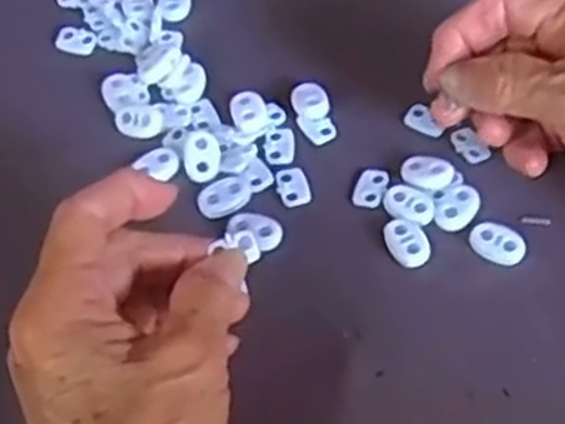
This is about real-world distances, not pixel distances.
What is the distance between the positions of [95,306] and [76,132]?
15.0cm

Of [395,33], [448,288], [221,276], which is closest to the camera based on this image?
[221,276]

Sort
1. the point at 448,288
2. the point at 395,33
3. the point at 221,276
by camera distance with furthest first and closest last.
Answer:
the point at 395,33 > the point at 448,288 > the point at 221,276

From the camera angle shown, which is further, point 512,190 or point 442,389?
point 512,190

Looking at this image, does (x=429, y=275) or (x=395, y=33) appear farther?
(x=395, y=33)

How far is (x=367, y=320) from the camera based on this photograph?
0.361 meters

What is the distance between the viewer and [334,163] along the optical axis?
406 mm

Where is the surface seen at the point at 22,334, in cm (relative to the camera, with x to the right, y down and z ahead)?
(-7.9, 3.8, 29.5)

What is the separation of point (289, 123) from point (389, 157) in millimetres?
48

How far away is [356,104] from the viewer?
42.3 centimetres

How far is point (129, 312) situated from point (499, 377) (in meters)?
0.138

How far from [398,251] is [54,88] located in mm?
181

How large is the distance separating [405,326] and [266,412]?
0.205ft

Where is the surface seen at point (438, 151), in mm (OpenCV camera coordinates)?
(68, -26, 405)

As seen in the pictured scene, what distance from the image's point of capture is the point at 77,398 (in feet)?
0.923

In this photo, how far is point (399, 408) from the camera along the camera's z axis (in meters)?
0.341

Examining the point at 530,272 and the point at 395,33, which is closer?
the point at 530,272

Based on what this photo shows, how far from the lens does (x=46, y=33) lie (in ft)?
1.515

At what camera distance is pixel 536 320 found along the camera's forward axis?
358 millimetres

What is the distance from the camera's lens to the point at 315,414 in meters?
0.343

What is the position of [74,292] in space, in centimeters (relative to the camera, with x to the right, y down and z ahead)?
(-6.4, 2.5, 29.8)

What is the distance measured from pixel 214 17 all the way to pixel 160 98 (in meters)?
0.057

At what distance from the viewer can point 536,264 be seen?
368 mm
